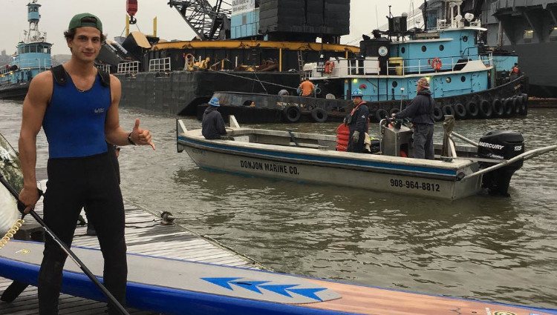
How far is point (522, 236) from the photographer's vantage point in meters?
8.58

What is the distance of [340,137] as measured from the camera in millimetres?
12016

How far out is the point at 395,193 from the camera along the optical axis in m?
11.0

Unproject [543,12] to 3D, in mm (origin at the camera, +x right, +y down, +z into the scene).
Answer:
(19752, -10804, 46531)

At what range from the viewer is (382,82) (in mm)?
29750

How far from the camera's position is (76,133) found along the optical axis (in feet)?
11.8

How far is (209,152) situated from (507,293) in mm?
8520

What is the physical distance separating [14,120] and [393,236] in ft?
92.0

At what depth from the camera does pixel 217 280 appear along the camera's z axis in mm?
4316

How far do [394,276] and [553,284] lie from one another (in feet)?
5.40

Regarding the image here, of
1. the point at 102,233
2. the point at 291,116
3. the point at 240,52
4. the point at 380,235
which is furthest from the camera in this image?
the point at 240,52

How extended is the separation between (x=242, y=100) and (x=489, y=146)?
58.2ft

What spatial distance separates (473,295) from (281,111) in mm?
21332

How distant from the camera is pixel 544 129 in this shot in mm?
25141

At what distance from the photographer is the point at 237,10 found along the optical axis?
45.4m

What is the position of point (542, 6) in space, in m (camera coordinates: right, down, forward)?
(19.02, -10.92, 44.94)

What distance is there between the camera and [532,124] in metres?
27.2

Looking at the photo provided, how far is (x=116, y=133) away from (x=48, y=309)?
1.13 meters

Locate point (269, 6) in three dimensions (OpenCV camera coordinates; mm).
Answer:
(-534, -9473, 39000)

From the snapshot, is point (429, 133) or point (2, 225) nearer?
point (2, 225)

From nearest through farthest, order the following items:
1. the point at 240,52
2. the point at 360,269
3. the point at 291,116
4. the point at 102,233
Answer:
the point at 102,233, the point at 360,269, the point at 291,116, the point at 240,52

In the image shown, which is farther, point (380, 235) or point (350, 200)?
point (350, 200)

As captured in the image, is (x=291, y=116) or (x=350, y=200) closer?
(x=350, y=200)
